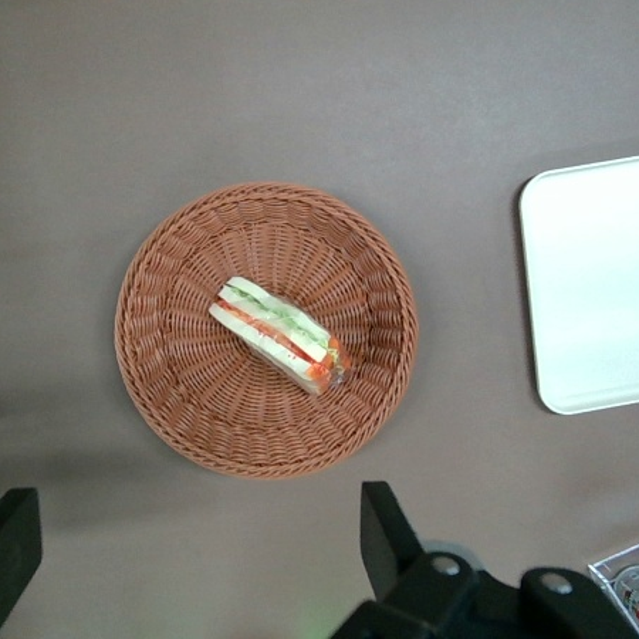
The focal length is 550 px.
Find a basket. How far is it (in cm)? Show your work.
Position in the image: (172, 384)
Opposite edges: (114, 330), (418, 330)
Span in the image = 418 - 114 = 304 px
Actual span ~ 29.7 cm
Distance = focal length * actual span / span in the image = 550 * 29.7 / 304 = 53.7 cm
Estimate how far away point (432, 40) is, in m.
0.558
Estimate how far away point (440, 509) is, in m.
0.625
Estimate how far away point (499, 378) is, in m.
0.607
